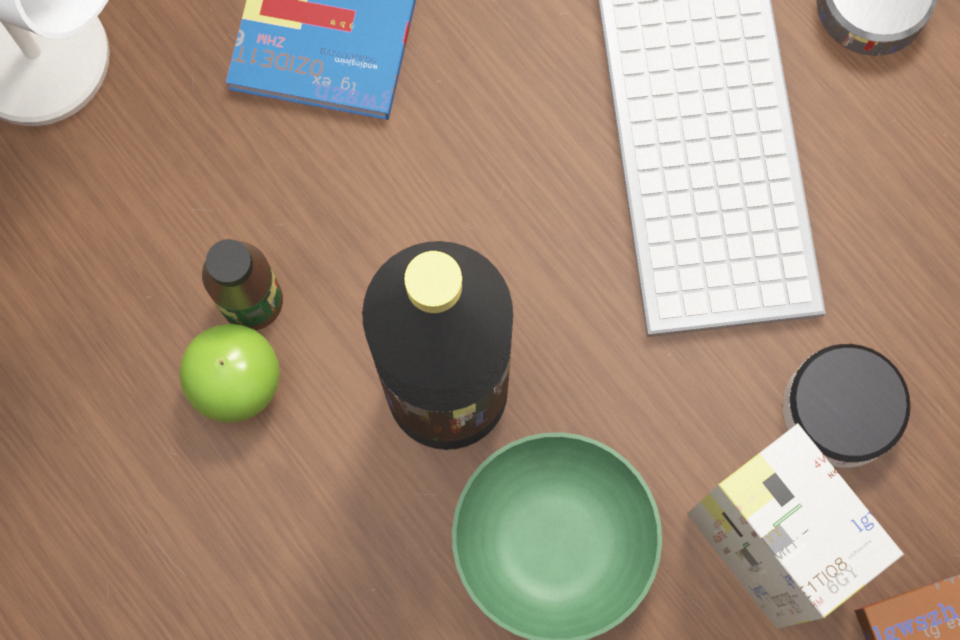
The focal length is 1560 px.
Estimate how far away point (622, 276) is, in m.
1.15
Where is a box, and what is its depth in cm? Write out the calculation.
Pixel: (794, 532)
Edge pixels: (741, 467), (846, 599)
Size in the image = √((846 − 741)² + (599 − 467)²) = 169 px
Real size ≈ 10.0 cm
Distance from the camera = focal length × real size / size in the image = 1560 × 10.0 / 169 = 92.3 cm
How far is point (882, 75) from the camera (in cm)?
118.7
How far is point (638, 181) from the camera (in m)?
1.15
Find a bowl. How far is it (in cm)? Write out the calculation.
Pixel: (556, 537)
Edge pixels: (452, 536), (661, 536)
Size in the image = 661 − 452 = 209 px
Real size ≈ 14.4 cm
Distance from the camera = focal length × real size / size in the image = 1560 × 14.4 / 209 = 107.5 cm
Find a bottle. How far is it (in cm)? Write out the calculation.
Pixel: (441, 342)
Edge pixels: (368, 345), (510, 345)
Size in the image = 510 − 368 = 142 px
Real size ≈ 8.2 cm
Distance from the camera = focal length × real size / size in the image = 1560 × 8.2 / 142 = 90.1 cm
